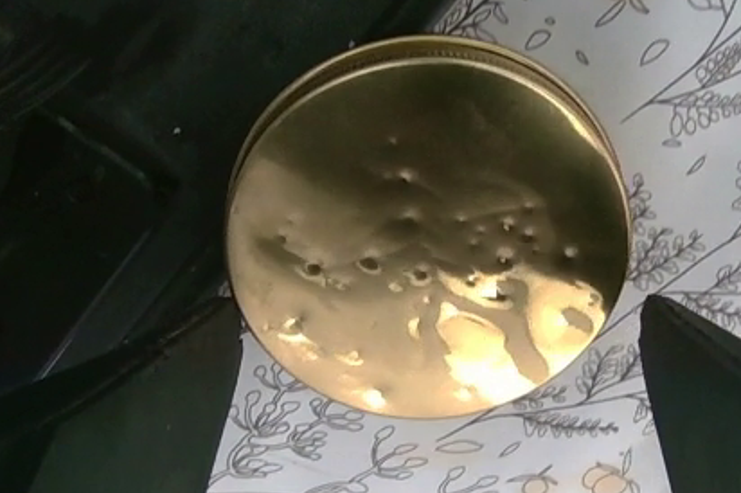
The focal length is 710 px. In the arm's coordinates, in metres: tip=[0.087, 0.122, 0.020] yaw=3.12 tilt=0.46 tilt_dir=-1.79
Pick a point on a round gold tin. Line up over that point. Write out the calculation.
Round gold tin: at (428, 222)
Spot straight below the gripper: (440, 312)
Offset right in the picture: about -0.003 m
Offset up in the picture: about 0.027 m
Picture right, in the arm's axes = (cos(yaw), sin(yaw)) = (cos(3.12), sin(3.12)) = (-1.000, 0.022)
Picture up, in the arm's axes = (-sin(yaw), cos(yaw)) = (-0.022, -1.000)
Move = offset right * picture right + offset up * picture up = -0.003 * (-1.000, 0.022) + 0.027 * (-0.022, -1.000) = (0.002, -0.027) m
Goal = tip + move = (0.087, 0.122) + (0.002, -0.027) = (0.089, 0.095) m
Length of the move = sqrt(0.002^2 + (-0.027)^2) = 0.027 m
Lined up already (within 0.02 m)? 0.027 >= 0.02, so no
